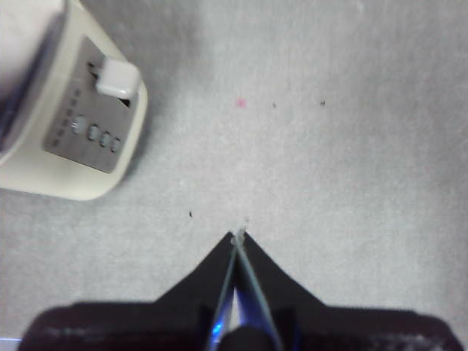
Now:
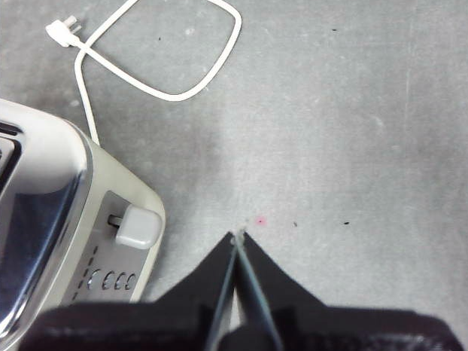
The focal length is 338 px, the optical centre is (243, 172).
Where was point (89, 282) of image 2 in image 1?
[74, 126]
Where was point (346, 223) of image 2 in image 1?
[322, 104]
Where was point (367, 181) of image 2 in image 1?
[345, 64]
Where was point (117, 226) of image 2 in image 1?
[96, 76]
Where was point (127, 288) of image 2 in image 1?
[113, 150]
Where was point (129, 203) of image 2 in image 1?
[107, 57]
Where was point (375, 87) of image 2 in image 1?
out of view
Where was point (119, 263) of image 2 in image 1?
[102, 119]
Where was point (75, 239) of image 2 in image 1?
[55, 73]
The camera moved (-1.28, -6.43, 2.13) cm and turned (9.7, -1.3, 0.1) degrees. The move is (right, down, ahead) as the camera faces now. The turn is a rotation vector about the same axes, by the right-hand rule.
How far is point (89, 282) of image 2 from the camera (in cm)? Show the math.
Match in image 1: (74, 126)
Lens distortion: small
Corrected for the turn = (74, 126) rotated by (-9.7, 1.3, -0.1) degrees = (85, 184)
Shift in y = 184 - 282 = -98 px
Pixels from centre = 184 - 172 = 12 px
Depth = (focal length * move down - pixels from centre * move ahead) / shift = (338 * (-6.43) - 12 * 2.13) / (-98) = (-2173.34 - 25.56) / (-98) = -2198.9 / (-98) = 22.4 cm
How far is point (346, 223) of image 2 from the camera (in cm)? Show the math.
Match in image 1: (322, 104)
Lens distortion: small
Corrected for the turn = (322, 104) rotated by (-9.7, 1.3, -0.1) degrees = (328, 162)
Shift in y = 162 - 223 = -61 px
Pixels from centre = 162 - 172 = -10 px
Depth = (focal length * move down - pixels from centre * move ahead) / shift = (338 * (-6.43) - (-10) * 2.13) / (-61) = (-2173.34 - (-21.3)) / (-61) = -2152.04 / (-61) = 35.3 cm
